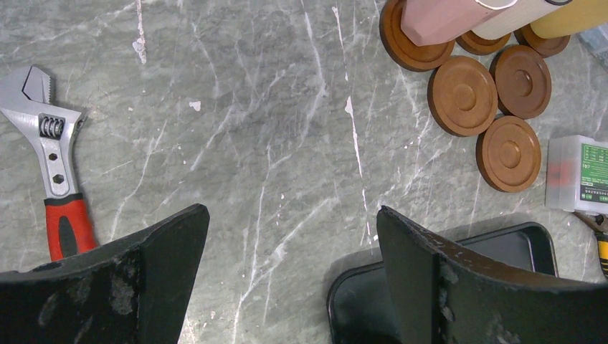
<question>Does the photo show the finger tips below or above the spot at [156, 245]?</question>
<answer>above</answer>
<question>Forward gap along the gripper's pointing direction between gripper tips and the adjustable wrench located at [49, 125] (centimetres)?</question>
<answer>12.9</answer>
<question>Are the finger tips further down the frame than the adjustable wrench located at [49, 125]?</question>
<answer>yes</answer>
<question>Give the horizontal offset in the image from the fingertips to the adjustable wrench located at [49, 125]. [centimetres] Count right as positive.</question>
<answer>-22.8</answer>
